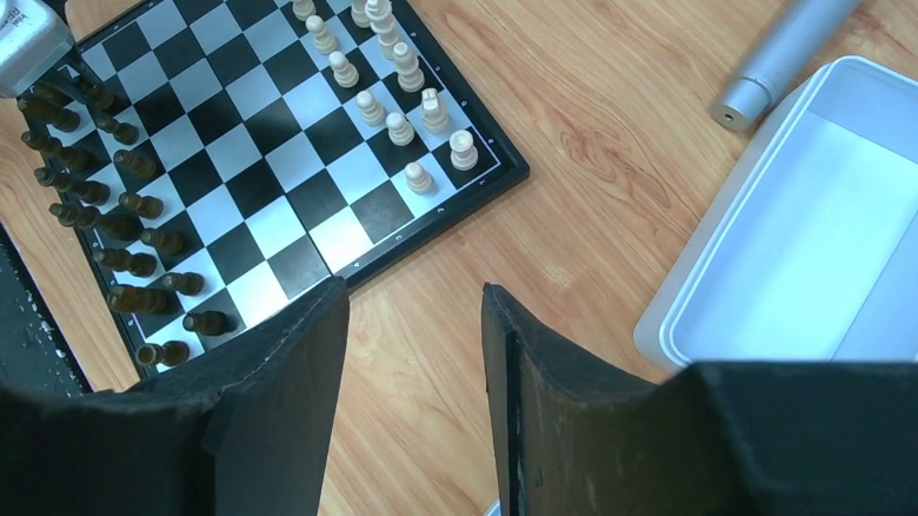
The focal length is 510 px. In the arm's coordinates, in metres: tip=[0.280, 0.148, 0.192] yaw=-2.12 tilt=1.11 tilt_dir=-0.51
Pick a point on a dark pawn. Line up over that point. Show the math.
Dark pawn: pixel (117, 259)
Going straight down, the gripper lands at: (451, 323)
Gap right in the picture: about -0.202 m
Gap up in the picture: about 0.038 m
Picture right, in the arm's axes = (cos(yaw), sin(yaw)) = (cos(-2.12), sin(-2.12)) = (-0.522, -0.853)
Picture up, in the arm's axes = (-sin(yaw), cos(yaw)) = (0.853, -0.522)
Move = gap right * picture right + gap up * picture up = -0.202 * (-0.522, -0.853) + 0.038 * (0.853, -0.522) = (0.138, 0.152) m
New position = tip + move = (0.280, 0.148) + (0.138, 0.152) = (0.418, 0.300) m
Length of the move = sqrt(0.138^2 + 0.152^2) = 0.205 m
Already lined up (within 0.02 m)? 0.205 >= 0.02, so no
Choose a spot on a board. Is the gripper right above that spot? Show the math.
Board: pixel (293, 209)
Going straight down, the gripper lands at: (451, 323)
Gap right in the picture: about -0.102 m
Gap up in the picture: about 0.075 m
Picture right, in the arm's axes = (cos(yaw), sin(yaw)) = (cos(-2.12), sin(-2.12)) = (-0.522, -0.853)
Picture up, in the arm's axes = (-sin(yaw), cos(yaw)) = (0.853, -0.522)
Move = gap right * picture right + gap up * picture up = -0.102 * (-0.522, -0.853) + 0.075 * (0.853, -0.522) = (0.117, 0.048) m
New position = tip + move = (0.280, 0.148) + (0.117, 0.048) = (0.397, 0.196) m
Length of the move = sqrt(0.117^2 + 0.048^2) = 0.126 m
Lined up (within 0.02 m)? 0.126 >= 0.02, so no
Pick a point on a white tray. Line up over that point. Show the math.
White tray: pixel (799, 283)
Going straight down, the gripper lands at: (451, 323)
Gap right in the picture: about 0.209 m
Gap up in the picture: about 0.020 m
Picture right, in the arm's axes = (cos(yaw), sin(yaw)) = (cos(-2.12), sin(-2.12)) = (-0.522, -0.853)
Picture up, in the arm's axes = (-sin(yaw), cos(yaw)) = (0.853, -0.522)
Move = gap right * picture right + gap up * picture up = 0.209 * (-0.522, -0.853) + 0.020 * (0.853, -0.522) = (-0.092, -0.189) m
New position = tip + move = (0.280, 0.148) + (-0.092, -0.189) = (0.188, -0.041) m
Length of the move = sqrt((-0.092)^2 + (-0.189)^2) = 0.210 m
Already lined up (within 0.02 m)? 0.210 >= 0.02, so no
